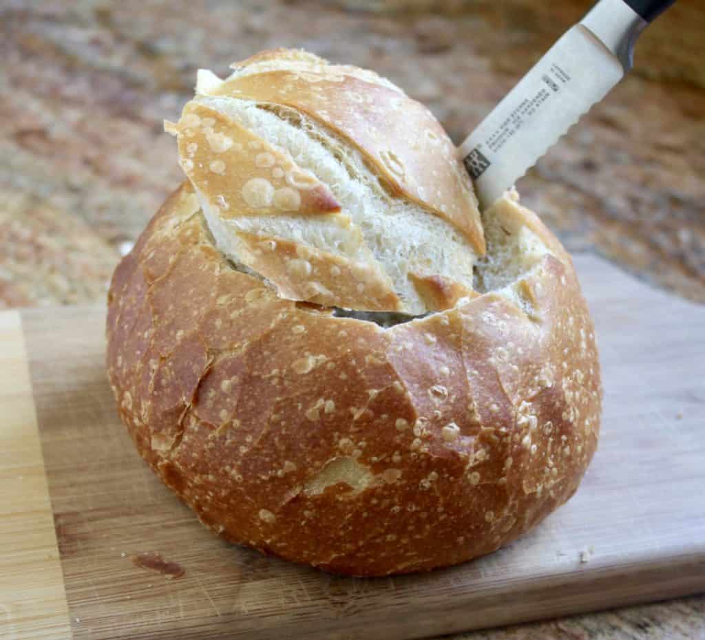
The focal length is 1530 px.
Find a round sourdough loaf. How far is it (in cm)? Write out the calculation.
Position in the image: (347, 332)
Endpoints: (188, 103), (498, 547)
Size in the image = √((498 - 188)² + (547 - 103)²) = 542 px
True size ≈ 18.5 cm
Distance from the camera = focal length × true size / size in the image = 1530 × 18.5 / 542 = 52.2 cm
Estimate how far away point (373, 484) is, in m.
0.51
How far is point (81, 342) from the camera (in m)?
0.65
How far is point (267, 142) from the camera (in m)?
0.52
